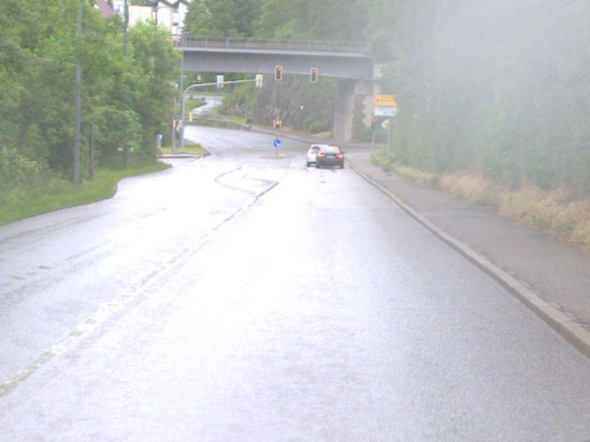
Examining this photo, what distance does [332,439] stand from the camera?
44.1 feet

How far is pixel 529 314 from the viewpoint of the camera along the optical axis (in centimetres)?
2219

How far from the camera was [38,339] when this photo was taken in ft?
63.7

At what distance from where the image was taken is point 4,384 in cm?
1585

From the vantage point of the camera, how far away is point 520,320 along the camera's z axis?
21500mm

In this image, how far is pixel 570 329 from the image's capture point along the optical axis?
67.8ft

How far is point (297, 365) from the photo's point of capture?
58.5 feet

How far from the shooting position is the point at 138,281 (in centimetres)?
2718

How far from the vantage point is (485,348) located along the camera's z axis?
62.6 feet
